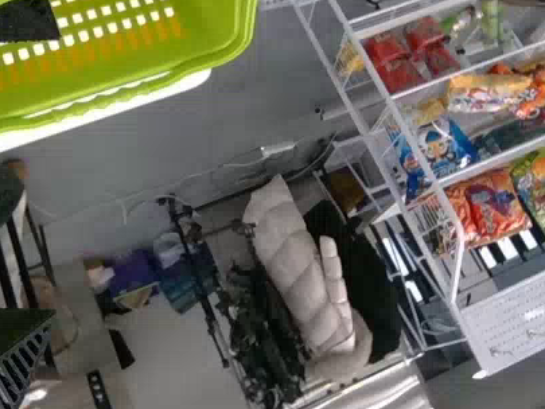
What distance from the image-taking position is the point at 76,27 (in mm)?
412

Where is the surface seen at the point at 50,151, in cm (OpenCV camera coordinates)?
(-101.9, -24.4, 236.2)

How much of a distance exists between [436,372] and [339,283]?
19.588 ft

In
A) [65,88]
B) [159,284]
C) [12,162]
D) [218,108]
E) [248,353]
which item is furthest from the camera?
[159,284]

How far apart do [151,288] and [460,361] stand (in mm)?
6127

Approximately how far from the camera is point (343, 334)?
11.028ft

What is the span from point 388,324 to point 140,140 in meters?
1.865

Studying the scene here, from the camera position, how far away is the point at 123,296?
428.1cm

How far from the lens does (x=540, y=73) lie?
1.729 m

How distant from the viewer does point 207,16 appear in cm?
42.9

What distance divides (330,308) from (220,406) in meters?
1.887

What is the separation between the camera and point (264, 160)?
3.542 m

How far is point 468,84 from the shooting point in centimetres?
159.8

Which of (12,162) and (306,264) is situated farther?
(306,264)

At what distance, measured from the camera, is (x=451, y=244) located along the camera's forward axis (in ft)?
5.171

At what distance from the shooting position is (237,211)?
151.62 inches

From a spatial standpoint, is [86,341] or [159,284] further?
[159,284]

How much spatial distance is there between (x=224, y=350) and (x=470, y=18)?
2838mm

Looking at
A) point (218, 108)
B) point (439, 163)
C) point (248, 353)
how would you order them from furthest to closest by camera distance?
point (248, 353), point (218, 108), point (439, 163)

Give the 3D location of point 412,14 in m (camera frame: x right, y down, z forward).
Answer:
(0.451, -0.616, 1.696)

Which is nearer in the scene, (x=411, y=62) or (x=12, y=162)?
(x=411, y=62)

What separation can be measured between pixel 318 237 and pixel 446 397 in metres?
4.891

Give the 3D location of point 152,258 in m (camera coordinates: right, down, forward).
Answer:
(-0.975, 0.440, 4.288)
